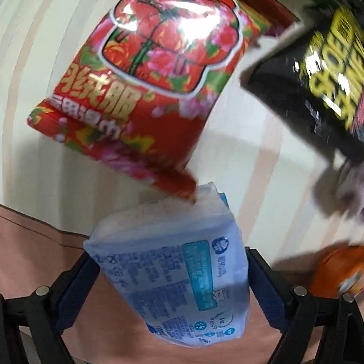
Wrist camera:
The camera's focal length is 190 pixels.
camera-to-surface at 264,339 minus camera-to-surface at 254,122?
Subtracting the depth of the surface at 254,122 from that of the surface at 264,339 gives 6.1 centimeters.
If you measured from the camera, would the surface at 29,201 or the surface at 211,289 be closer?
Between the surface at 211,289 and the surface at 29,201, the nearer to the camera turns out to be the surface at 211,289.
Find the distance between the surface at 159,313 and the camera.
From the lens, the surface at 159,313 is about 8.9 centimeters away.
